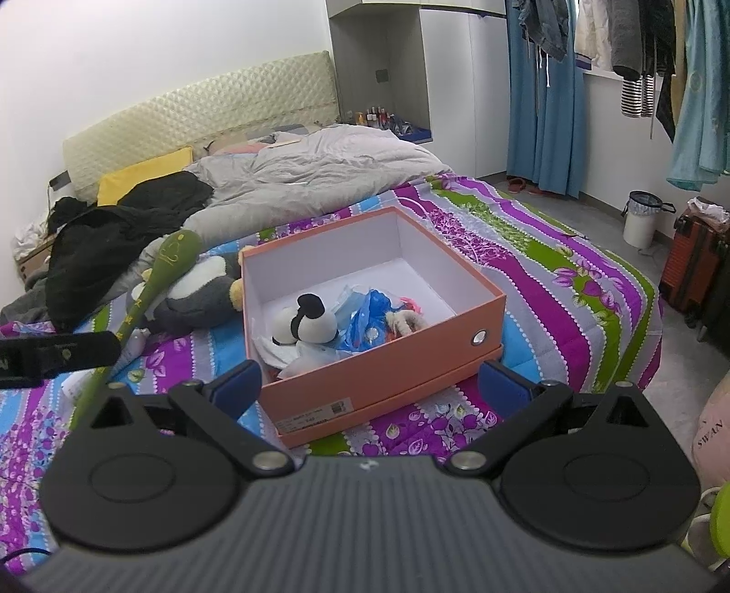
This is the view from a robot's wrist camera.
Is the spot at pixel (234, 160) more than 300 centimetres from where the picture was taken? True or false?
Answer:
False
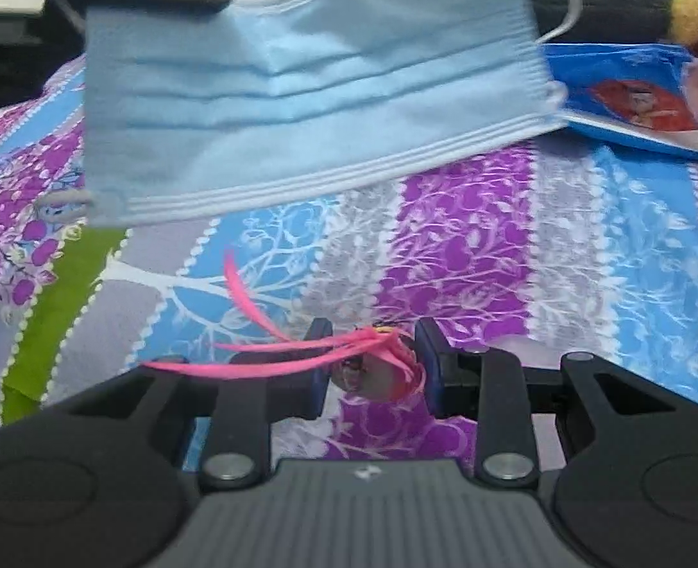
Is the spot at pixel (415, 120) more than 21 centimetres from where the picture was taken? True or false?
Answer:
False
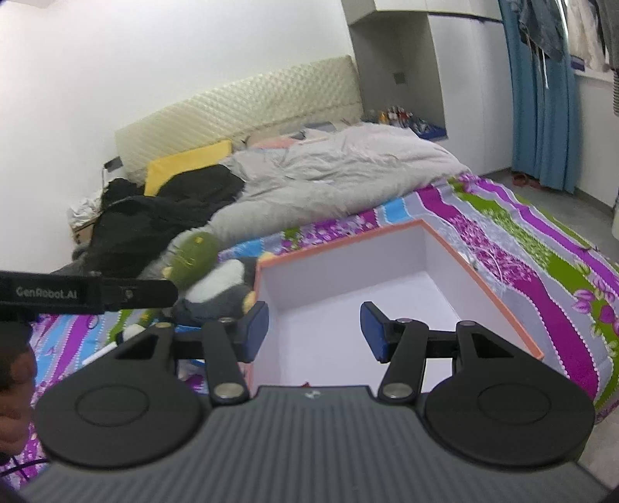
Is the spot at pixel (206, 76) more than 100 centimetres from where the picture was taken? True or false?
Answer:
True
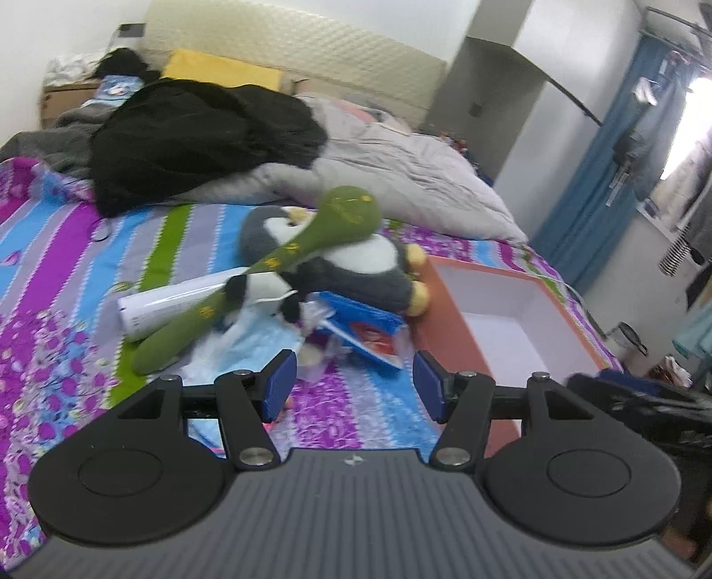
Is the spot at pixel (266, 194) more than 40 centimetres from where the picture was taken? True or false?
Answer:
True
